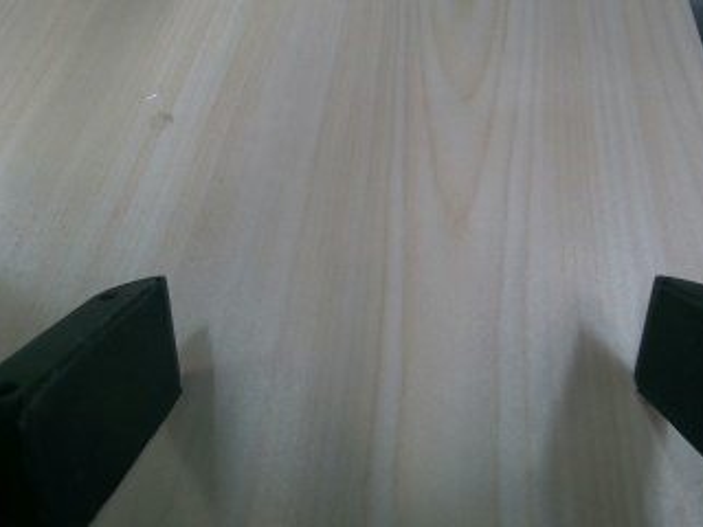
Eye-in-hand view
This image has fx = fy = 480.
**Question:** Let me know the depth of pixel 36,264. I need it in centimetres. Reply in plain English.
**Answer:** 10.9 cm from the camera.

**Question:** Which sits closer to the camera, pixel 227,282 or pixel 67,407, in this frame? Reply in plain English.
**Answer:** That would be pixel 67,407.

**Question:** How far does the camera sit from pixel 352,260 (centimetres)? Reply in plain English.
**Answer:** About 10.9 cm.

**Question:** what is distance of pixel 458,462 to the camera
I need it in centimetres. Reply in plain English.
**Answer:** 8.9 cm.

**Question:** how far apart pixel 352,260 and pixel 458,462
I need it in centimetres. Reply in plain English.
**Answer:** Around 4.7 cm.

**Question:** What is the depth value of pixel 91,372 (centimetres)? Reply in plain English.
**Answer:** About 6.2 cm from the camera.

